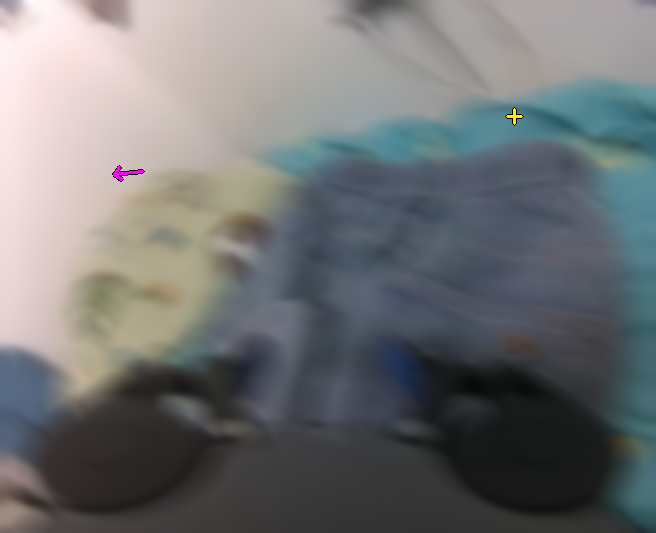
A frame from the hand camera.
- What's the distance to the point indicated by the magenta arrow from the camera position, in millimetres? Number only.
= 905
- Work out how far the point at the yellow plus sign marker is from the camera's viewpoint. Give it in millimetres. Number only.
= 214
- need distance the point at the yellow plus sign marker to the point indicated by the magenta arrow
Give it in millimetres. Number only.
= 1208
